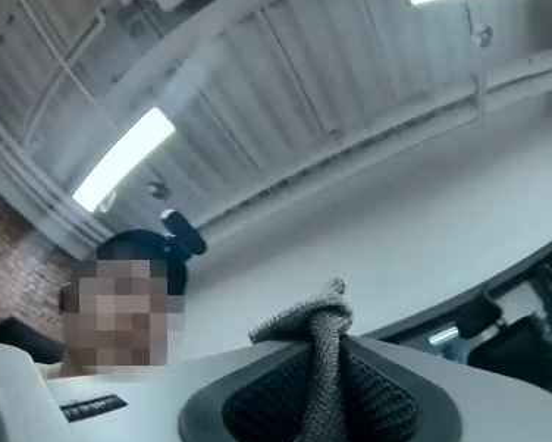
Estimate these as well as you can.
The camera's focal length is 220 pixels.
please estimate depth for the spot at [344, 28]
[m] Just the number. 1.584
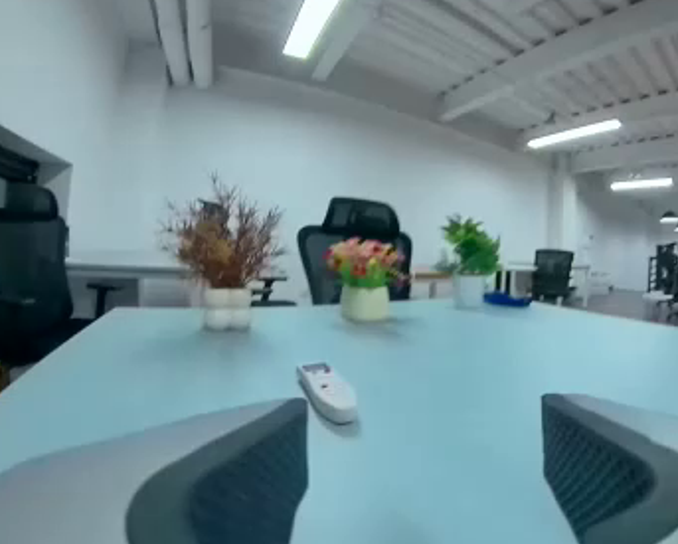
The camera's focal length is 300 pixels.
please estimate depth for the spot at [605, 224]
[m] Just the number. 4.686
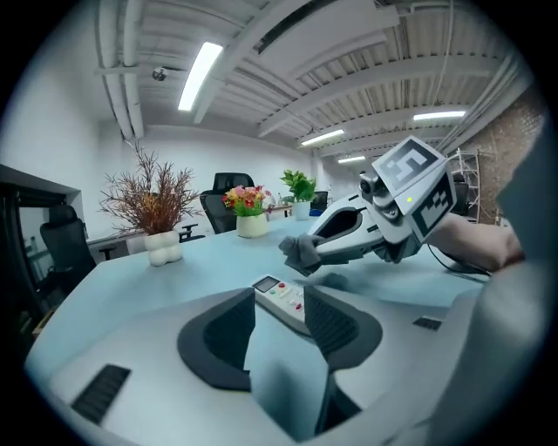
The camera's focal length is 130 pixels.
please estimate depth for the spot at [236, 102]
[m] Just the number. 2.379
